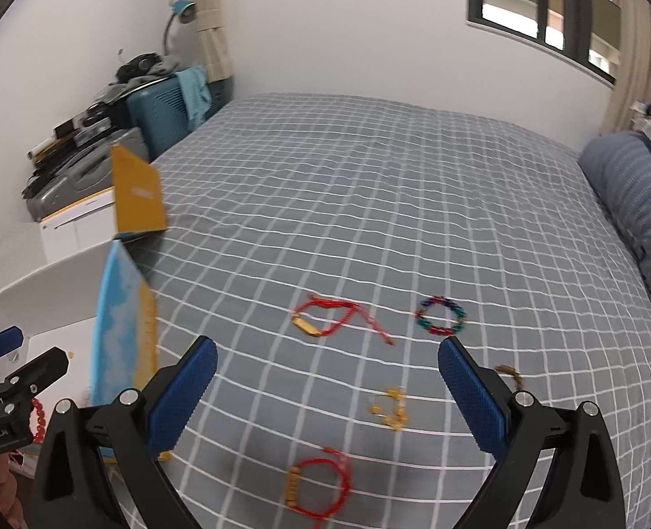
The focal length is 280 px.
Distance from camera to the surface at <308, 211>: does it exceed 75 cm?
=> Nope
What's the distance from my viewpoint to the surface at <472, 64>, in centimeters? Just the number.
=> 70.1
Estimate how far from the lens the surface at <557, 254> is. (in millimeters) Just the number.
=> 414
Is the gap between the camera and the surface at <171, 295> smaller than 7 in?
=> Nope
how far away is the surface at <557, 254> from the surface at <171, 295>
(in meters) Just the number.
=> 0.702
